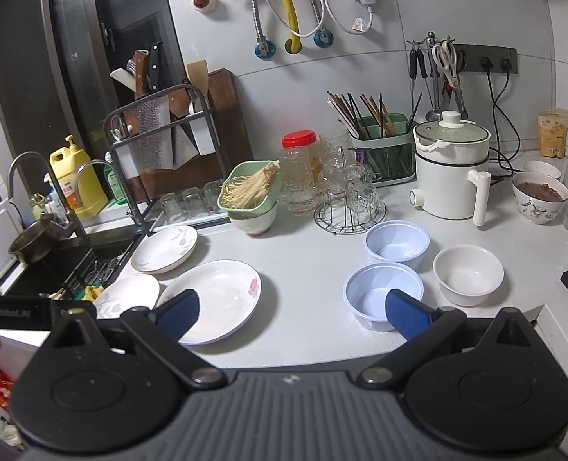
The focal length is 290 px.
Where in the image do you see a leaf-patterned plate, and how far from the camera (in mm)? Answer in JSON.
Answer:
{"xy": [128, 295], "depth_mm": 557}

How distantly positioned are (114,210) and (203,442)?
1.116m

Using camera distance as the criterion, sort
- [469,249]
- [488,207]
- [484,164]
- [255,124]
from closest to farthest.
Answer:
[469,249] → [484,164] → [488,207] → [255,124]

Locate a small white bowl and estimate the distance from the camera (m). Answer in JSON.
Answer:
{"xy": [468, 274], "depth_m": 0.412}

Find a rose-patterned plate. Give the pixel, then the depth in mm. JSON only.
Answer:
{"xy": [214, 299], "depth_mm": 509}

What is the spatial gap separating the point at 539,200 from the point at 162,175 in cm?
94.5

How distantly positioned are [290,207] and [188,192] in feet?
1.000

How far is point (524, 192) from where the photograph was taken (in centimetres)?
47.4

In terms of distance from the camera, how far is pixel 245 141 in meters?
0.732

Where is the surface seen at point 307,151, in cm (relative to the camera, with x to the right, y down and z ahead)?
(5.5, -18.5, 66.0)

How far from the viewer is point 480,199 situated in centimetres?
45.2

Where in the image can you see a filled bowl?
(539, 196)

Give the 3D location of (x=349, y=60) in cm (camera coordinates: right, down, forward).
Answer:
(17.1, -45.1, 65.7)

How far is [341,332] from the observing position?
0.400 metres

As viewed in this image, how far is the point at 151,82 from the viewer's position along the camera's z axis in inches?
21.73

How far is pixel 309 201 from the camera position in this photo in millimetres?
683

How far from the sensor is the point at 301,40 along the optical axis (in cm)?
63.5

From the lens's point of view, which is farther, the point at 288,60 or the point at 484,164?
the point at 288,60

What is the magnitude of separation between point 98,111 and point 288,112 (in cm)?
74.7

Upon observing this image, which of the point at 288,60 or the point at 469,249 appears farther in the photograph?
the point at 288,60

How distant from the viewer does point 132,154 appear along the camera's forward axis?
25.58 inches
